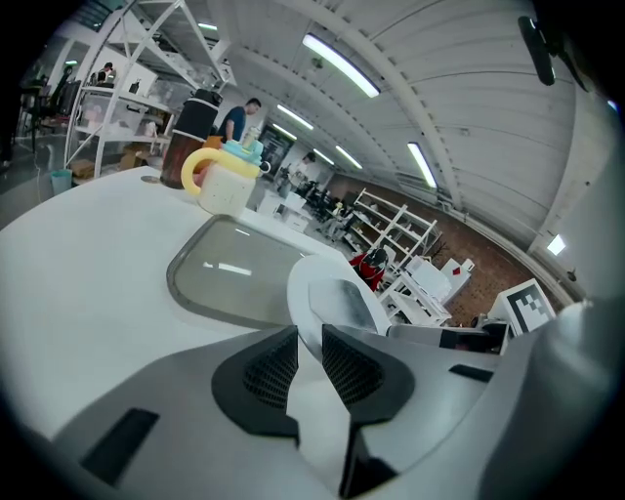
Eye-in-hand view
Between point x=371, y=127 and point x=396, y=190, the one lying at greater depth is point x=396, y=190.
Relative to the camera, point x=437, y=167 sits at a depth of 8 feet.
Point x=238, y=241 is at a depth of 1 foot.
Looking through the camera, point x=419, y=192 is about 11 feet away.
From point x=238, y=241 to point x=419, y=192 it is 15 feet.
